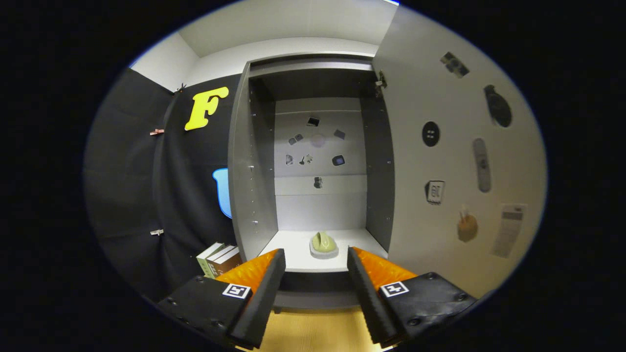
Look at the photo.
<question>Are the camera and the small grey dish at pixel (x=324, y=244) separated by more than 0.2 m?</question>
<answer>yep</answer>
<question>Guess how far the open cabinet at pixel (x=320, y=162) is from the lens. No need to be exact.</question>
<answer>0.61 m</answer>
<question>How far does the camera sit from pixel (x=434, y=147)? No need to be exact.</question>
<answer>0.18 m</answer>
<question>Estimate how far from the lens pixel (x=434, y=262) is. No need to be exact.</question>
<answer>0.16 m</answer>
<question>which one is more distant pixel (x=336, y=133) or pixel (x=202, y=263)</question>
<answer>pixel (x=336, y=133)</answer>
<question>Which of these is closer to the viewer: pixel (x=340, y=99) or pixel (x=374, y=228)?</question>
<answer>pixel (x=374, y=228)</answer>
